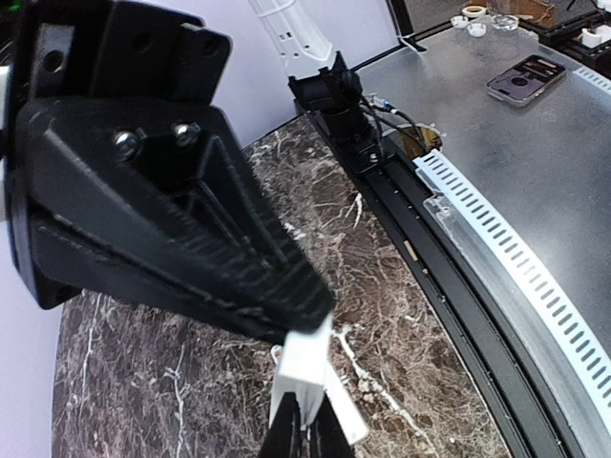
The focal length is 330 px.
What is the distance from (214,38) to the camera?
0.09 metres

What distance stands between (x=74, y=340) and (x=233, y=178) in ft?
2.23

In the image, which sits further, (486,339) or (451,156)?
(451,156)

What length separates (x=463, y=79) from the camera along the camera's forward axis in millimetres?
485

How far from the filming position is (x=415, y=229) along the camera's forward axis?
14.62 inches

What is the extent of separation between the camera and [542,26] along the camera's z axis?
0.47m

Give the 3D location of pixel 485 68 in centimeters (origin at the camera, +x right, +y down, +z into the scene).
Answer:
(34.2, -29.5, 47.9)

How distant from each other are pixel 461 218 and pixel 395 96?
0.29 m

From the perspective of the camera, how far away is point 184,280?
6.7 centimetres

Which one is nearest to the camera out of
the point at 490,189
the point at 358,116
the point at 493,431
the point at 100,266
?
the point at 100,266

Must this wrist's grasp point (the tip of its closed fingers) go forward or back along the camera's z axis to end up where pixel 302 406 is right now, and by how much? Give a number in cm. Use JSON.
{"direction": "back", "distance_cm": 2.2}

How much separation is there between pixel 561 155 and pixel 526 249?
16.2 centimetres

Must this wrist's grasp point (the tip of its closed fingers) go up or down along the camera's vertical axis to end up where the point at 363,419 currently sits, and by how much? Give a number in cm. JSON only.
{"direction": "down", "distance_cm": 12.6}

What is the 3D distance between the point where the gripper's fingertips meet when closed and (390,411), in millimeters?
229

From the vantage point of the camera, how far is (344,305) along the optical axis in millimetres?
356

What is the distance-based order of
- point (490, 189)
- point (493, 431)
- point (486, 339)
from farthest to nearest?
point (490, 189) > point (486, 339) > point (493, 431)

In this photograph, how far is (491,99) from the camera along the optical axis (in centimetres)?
43.1

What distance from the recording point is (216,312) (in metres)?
0.07

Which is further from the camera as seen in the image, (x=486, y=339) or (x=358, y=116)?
(x=358, y=116)

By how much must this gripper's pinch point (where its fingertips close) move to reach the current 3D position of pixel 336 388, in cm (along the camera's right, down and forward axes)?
(3.5, 10.0, 19.9)

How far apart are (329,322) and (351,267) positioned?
312mm

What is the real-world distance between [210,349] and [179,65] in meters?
0.38

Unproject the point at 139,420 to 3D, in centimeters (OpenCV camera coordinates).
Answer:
(-22.3, 26.9, 37.3)

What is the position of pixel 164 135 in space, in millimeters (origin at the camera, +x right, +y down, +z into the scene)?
(-35, -25, 79)

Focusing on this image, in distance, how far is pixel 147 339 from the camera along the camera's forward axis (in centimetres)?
45.6

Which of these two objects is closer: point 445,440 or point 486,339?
point 445,440

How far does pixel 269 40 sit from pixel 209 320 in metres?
0.63
